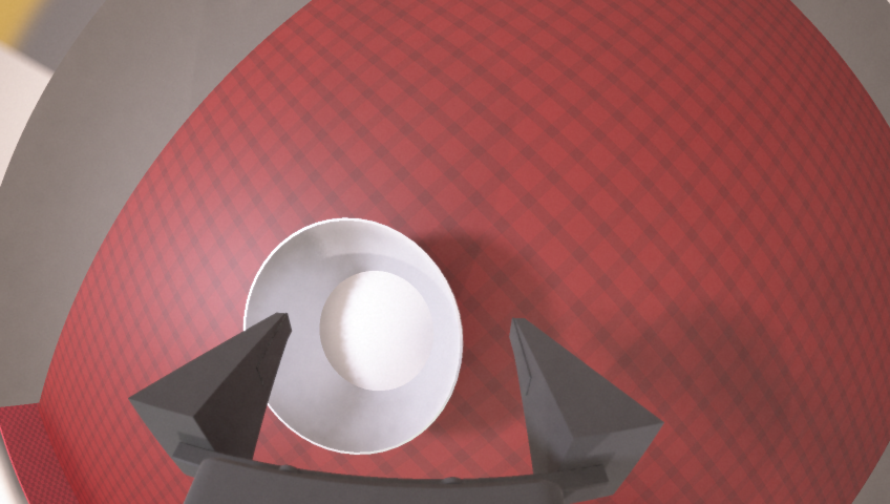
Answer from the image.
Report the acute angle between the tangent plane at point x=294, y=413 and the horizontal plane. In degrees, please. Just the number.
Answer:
82
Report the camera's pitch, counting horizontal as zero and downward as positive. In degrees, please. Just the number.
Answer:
79
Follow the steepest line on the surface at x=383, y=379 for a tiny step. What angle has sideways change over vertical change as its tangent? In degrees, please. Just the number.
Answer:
90
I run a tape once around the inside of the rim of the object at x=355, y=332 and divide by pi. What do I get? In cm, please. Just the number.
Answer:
14
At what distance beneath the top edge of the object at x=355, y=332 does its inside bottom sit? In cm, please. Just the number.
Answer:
6
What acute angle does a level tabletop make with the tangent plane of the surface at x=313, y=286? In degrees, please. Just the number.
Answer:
57
